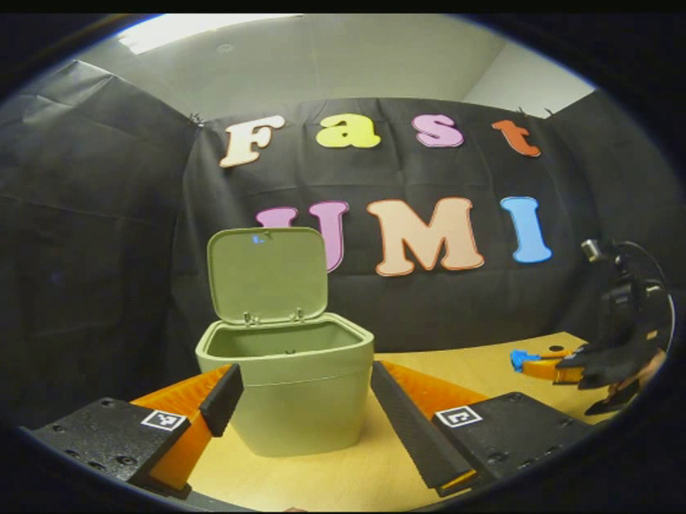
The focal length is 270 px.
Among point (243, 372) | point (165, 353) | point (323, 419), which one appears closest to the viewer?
point (243, 372)

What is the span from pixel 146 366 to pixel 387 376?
0.845m

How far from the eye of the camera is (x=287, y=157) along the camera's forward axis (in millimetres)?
876

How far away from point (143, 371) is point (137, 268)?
380 mm

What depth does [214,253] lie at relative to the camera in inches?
14.36

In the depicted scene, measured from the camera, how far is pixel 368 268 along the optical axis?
80.9 cm

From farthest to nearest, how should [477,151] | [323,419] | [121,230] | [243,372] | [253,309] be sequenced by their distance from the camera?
[477,151]
[121,230]
[253,309]
[323,419]
[243,372]

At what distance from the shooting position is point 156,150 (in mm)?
704

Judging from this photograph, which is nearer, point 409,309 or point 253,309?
point 253,309

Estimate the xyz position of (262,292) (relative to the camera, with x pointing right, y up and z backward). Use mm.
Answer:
(-132, -67, -403)

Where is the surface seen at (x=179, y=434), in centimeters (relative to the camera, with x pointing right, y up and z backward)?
(-5.1, -6.7, -5.2)

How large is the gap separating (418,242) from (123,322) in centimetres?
93.5

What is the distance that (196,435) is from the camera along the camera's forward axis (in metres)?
0.063

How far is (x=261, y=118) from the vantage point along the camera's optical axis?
3.171ft

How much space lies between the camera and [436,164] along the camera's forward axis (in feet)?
2.632

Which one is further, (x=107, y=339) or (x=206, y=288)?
(x=206, y=288)

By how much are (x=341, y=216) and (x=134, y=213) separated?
0.673 metres

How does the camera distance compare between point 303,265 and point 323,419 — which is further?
point 303,265

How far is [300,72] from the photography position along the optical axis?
5.297 feet

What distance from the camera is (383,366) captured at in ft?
0.446

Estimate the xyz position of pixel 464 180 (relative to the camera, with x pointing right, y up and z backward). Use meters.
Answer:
(0.421, 0.295, -0.774)

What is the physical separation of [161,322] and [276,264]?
0.633 metres

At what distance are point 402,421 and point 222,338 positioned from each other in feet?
1.127
